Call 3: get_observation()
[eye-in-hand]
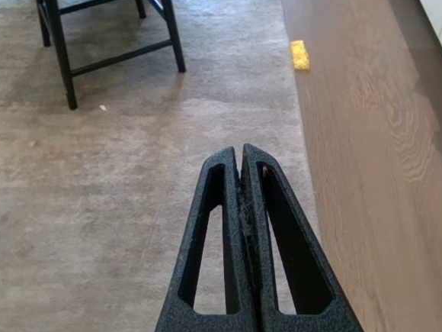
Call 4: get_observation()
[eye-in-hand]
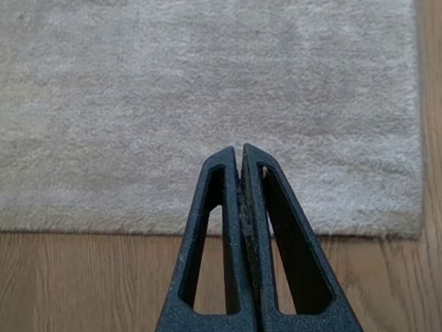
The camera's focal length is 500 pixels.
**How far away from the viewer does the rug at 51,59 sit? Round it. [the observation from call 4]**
Roughly 0.7m.

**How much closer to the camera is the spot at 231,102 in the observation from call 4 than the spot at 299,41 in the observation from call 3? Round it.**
1.2m.

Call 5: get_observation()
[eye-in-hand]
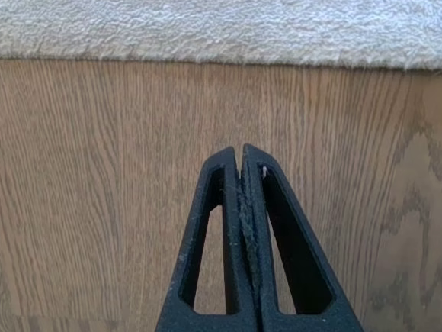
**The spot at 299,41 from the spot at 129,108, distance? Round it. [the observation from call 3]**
Roughly 0.7m.

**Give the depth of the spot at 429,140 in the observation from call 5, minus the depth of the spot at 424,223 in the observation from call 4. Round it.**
-0.2m.

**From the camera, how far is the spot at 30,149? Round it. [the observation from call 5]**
Roughly 0.5m.

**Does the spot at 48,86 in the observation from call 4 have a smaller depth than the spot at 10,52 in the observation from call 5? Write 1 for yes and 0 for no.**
0

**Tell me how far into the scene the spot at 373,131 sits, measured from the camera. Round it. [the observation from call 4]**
Roughly 0.7m.

